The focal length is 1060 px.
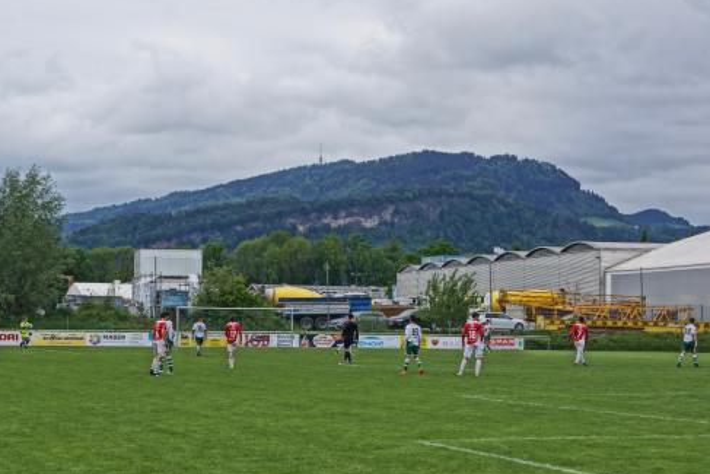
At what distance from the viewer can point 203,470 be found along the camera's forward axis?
44.5 ft

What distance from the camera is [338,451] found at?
15.4 metres

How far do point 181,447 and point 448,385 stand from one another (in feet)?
48.5

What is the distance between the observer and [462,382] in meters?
31.0

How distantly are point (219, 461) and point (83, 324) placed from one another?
62.1 m

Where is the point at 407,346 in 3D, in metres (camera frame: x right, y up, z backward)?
(1.81, -3.78, -36.74)

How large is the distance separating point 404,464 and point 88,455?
14.5 ft

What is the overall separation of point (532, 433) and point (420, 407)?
483cm

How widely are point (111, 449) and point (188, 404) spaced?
24.0ft

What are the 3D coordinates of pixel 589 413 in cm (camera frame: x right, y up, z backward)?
(472, -354, -2133)

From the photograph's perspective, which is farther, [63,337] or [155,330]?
[63,337]

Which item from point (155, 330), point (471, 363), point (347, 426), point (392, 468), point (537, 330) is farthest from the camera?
point (537, 330)

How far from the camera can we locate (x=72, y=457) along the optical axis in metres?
14.7

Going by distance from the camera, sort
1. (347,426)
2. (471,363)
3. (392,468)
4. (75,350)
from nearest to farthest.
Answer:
(392,468), (347,426), (471,363), (75,350)

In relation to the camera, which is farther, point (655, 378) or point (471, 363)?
point (471, 363)

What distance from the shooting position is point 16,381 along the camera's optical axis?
30353 mm

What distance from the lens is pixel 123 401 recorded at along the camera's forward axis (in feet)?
76.7

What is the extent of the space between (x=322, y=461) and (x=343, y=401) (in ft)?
30.5

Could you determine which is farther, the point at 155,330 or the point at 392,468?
the point at 155,330

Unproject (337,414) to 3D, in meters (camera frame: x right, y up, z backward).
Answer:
(-0.34, -3.44, -20.55)

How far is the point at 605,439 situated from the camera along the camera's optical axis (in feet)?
55.6

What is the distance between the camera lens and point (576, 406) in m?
23.0

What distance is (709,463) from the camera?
47.2ft
